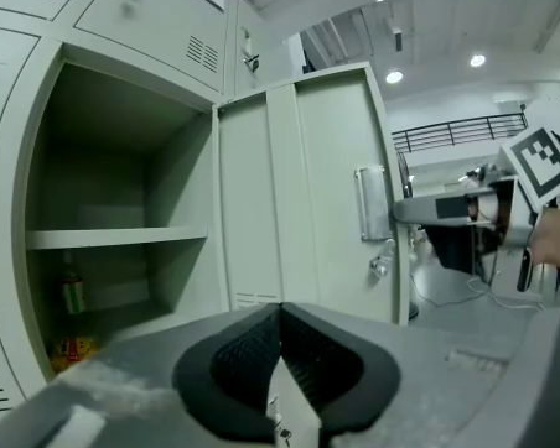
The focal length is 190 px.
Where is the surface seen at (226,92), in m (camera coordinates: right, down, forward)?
(-0.099, -0.243, 0.290)

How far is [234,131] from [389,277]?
0.307 meters

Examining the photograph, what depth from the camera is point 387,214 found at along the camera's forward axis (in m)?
0.206

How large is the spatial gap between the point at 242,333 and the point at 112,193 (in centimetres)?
60.2

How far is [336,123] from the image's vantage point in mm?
223

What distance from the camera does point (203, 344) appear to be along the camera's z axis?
0.206 feet

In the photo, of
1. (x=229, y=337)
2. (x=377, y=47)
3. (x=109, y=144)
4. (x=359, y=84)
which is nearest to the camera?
(x=229, y=337)

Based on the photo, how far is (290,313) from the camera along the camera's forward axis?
99mm

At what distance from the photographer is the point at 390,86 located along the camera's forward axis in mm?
3926

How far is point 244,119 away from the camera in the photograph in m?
0.267

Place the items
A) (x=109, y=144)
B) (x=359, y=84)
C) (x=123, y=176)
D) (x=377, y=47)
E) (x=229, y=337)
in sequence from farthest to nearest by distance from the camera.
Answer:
(x=377, y=47)
(x=123, y=176)
(x=109, y=144)
(x=359, y=84)
(x=229, y=337)

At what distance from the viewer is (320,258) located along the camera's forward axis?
0.238 metres

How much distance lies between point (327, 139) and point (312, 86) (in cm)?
8.9

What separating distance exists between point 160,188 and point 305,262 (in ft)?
1.366

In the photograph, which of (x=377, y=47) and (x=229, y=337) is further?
(x=377, y=47)

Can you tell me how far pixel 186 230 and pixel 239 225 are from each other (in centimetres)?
8.0

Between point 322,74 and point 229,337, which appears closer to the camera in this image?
point 229,337

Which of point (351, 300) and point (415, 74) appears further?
point (415, 74)

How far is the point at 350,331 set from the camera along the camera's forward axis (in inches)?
2.85

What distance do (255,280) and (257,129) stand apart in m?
0.226

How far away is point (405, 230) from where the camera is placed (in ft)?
0.653

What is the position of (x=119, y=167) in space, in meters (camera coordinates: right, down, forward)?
(-0.483, -0.162, 0.441)

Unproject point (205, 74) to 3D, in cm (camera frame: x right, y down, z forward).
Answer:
(-12.7, -25.3, 24.8)
